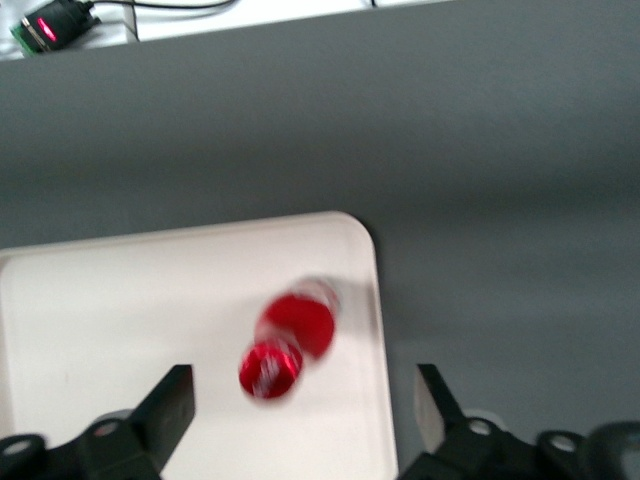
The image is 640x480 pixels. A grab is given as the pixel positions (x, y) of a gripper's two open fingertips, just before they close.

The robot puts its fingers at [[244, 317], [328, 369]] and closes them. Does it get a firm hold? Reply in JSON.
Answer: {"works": true}

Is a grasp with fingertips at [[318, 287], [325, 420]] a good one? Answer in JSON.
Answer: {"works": false, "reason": "slips"}

